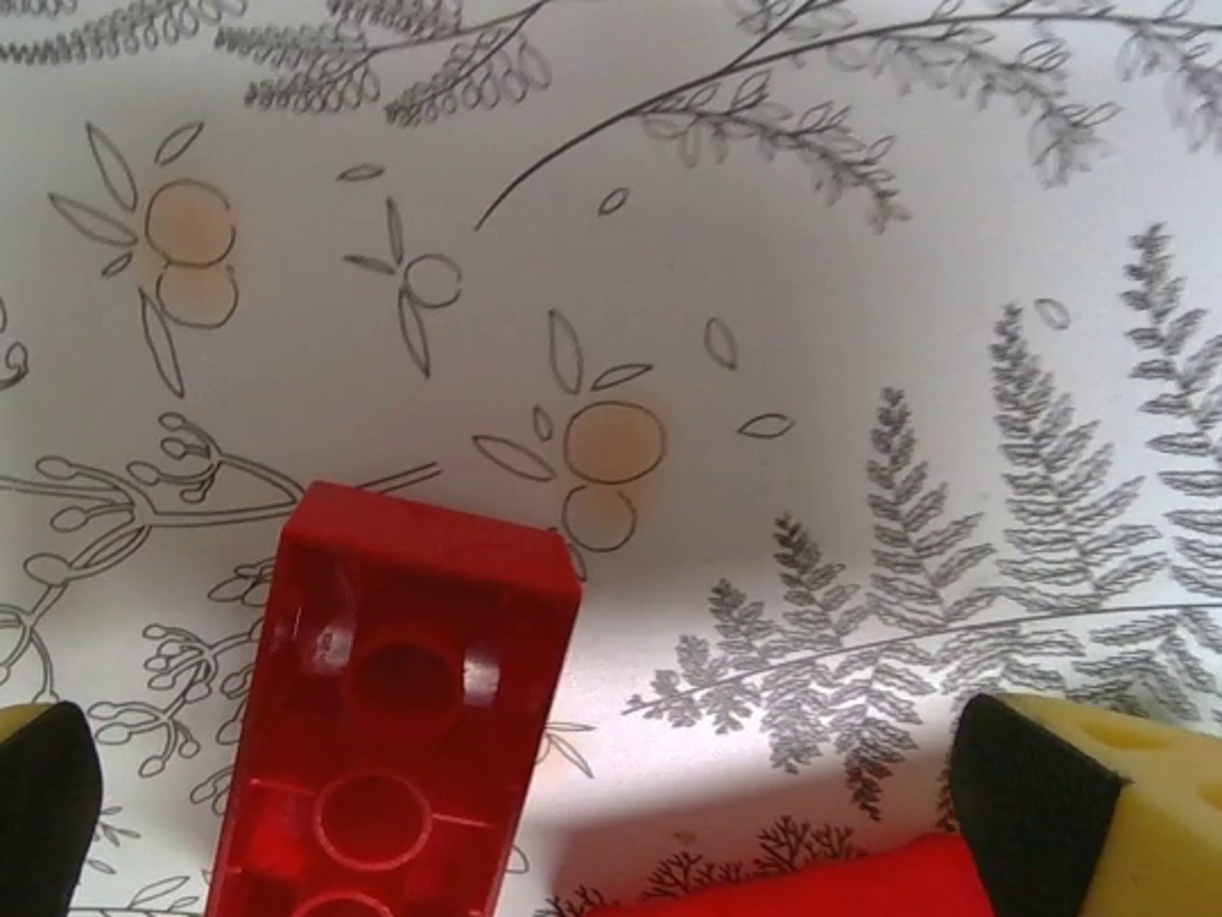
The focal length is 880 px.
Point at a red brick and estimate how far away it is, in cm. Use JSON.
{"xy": [390, 757], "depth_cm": 9.8}
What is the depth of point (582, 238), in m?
0.107
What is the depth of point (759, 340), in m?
0.110
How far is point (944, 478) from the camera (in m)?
0.115
